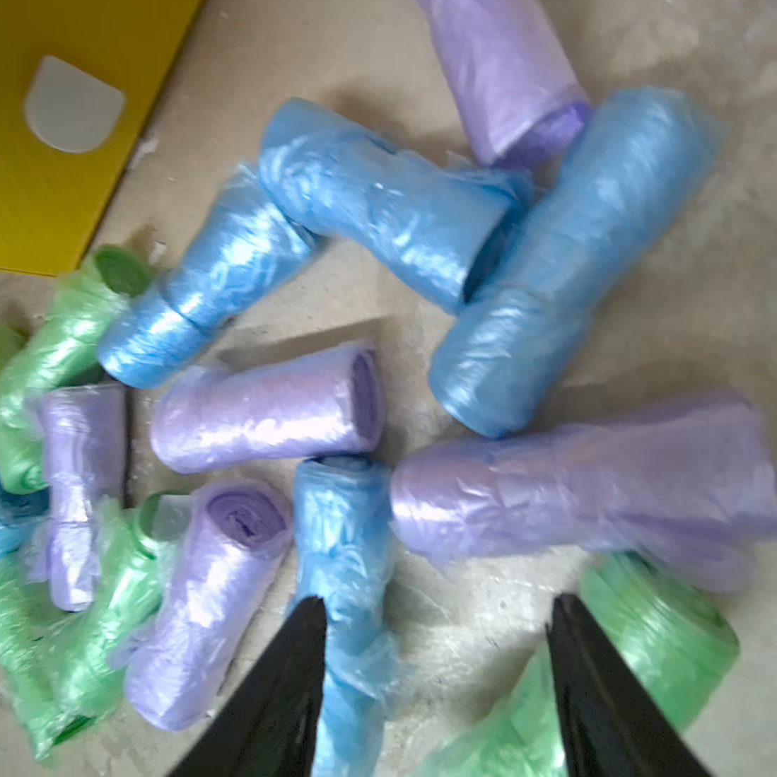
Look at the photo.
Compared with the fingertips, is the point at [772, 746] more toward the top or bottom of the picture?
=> The point at [772, 746] is nearer the bottom of the picture than the fingertips.
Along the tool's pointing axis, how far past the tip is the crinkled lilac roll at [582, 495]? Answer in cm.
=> The along-axis distance from the fingertips to the crinkled lilac roll at [582, 495] works out to 4.1 centimeters.
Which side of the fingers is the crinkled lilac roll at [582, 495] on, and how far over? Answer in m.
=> The left/right gap between the gripper fingers and the crinkled lilac roll at [582, 495] measures 0.041 meters to the right.
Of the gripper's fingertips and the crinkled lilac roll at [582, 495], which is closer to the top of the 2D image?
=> The crinkled lilac roll at [582, 495] is closer to the top edge than the gripper's fingertips.
